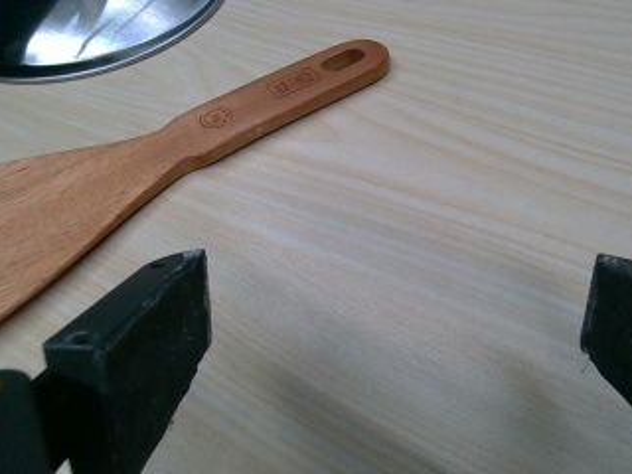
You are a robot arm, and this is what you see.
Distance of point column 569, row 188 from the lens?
0.141 m
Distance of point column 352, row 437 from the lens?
0.107 m
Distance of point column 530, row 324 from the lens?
0.117 m
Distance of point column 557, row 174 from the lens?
0.144 m
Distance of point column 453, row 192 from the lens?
0.145 m
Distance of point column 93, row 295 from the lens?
0.139 m
